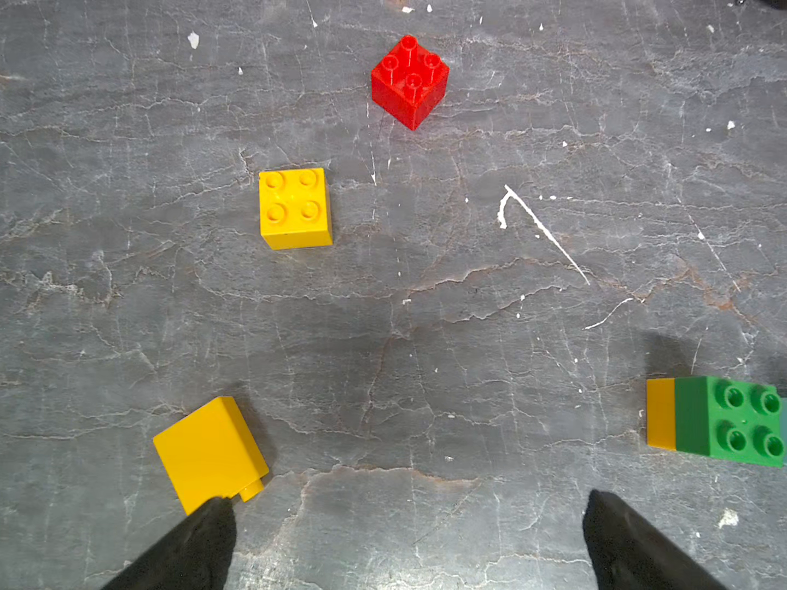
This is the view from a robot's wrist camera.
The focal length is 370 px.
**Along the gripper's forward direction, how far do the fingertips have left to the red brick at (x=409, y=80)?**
Estimated 0.164 m.

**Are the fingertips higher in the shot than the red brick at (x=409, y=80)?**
No.

